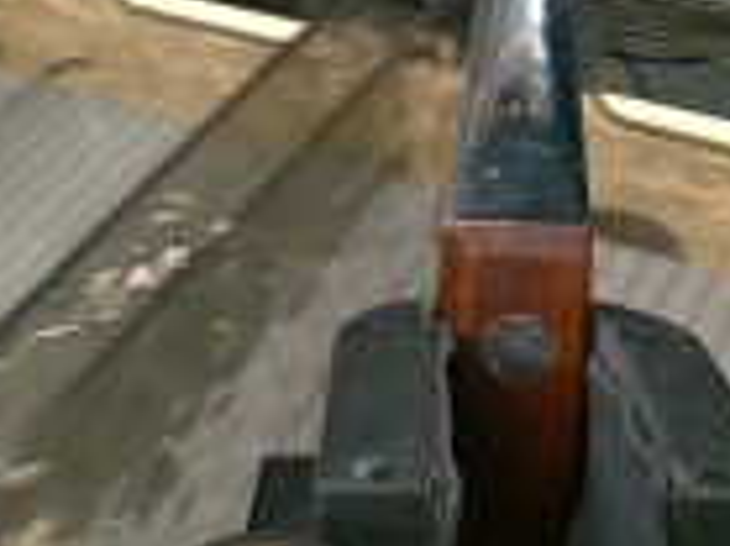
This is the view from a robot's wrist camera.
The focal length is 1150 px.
Measured in 3D, the distance from the spot at pixel 575,322 to the wooden-handled steel fork near 517,207 is 10 mm.
Measured in 3D, the distance from the spot at pixel 653,417 to the spot at pixel 359,49 is 262 mm.
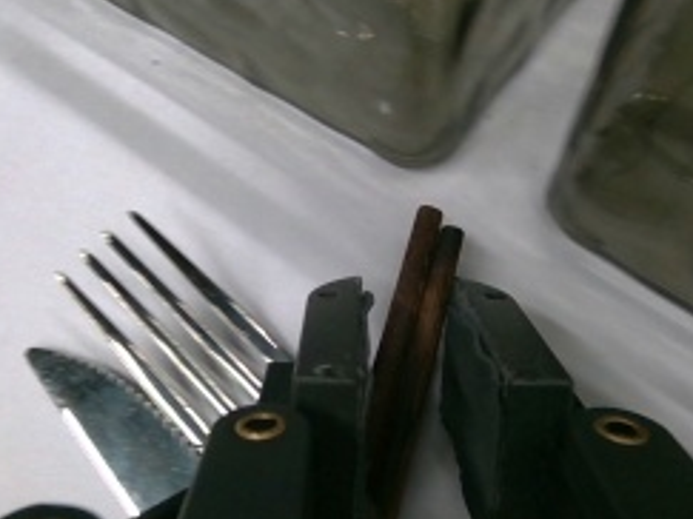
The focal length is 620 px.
Measured in 3D, the distance from the knife near 98,414 to the spot at pixel 454,75 is 88 mm.
Measured in 3D, the distance from the fork near 172,315 to the chopsticks near 409,355 is 52 mm.
